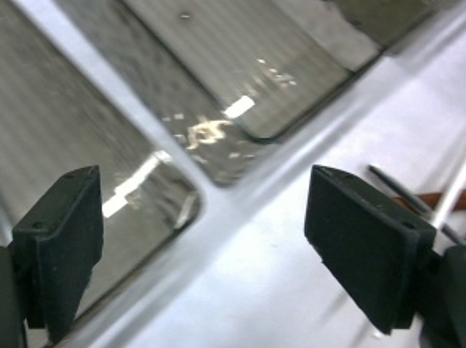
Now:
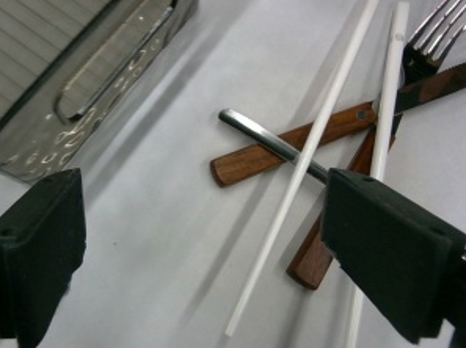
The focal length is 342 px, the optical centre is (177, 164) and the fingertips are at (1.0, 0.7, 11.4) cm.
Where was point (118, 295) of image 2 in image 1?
[271, 287]
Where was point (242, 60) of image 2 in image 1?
[385, 131]
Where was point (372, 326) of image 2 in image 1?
out of view
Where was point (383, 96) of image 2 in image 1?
out of view
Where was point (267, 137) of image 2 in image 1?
[408, 193]
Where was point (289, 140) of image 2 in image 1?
[424, 200]
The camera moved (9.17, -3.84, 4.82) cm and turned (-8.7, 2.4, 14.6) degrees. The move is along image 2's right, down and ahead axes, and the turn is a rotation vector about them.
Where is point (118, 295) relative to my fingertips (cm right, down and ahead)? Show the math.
Same point in image 1: (271, 287)
Lens distortion: small
Corrected for the turn = (271, 287) rotated by (8.7, -2.4, -14.6) degrees = (273, 206)
Disparity in x = 273 - 118 = 155 px
Pixels from centre = 273 - 177 = 96 px
Depth = (focal length * move right - pixels from centre * move ahead) / disparity = (342 * 9.17 - 96 * 4.82) / 155 = (3136.14 - 462.72) / 155 = 2673.42 / 155 = 17.2 cm
Right of the camera = (x - centre x) * depth / focal length = (118 - 177) * 17.2 / 342 = -3.0 cm
Down from the camera = (y - centre y) * depth / focal length = (295 - 164) * 17.2 / 342 = 6.6 cm
Offset = (right, down, depth) - fingertips = (-3.0, 6.6, 17.2) - (1.0, 0.7, 11.4) = (-4.0, 5.9, 5.8) cm
Between the fingers? no
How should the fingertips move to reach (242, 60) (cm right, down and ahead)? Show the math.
Same point in image 1: (385, 131)
Lens distortion: small
Corrected for the turn = (385, 131) rotated by (8.7, -2.4, -14.6) degrees = (352, 28)
Disparity in x = 352 - 242 = 110 px
Pixels from centre = 352 - 177 = 175 px
Depth = (focal length * move right - pixels from centre * move ahead) / disparity = (342 * 9.17 - 175 * 4.82) / 110 = (3136.14 - 843.5) / 110 = 2292.64 / 110 = 20.8 cm
Right of the camera = (x - centre x) * depth / focal length = (242 - 177) * 20.8 / 342 = 4.0 cm
Down from the camera = (y - centre y) * depth / focal length = (60 - 164) * 20.8 / 342 = -6.3 cm
Offset = (right, down, depth) - fingertips = (4.0, -6.3, 20.8) - (1.0, 0.7, 11.4) = (3.0, -7.0, 9.4) cm
Between the fingers? no
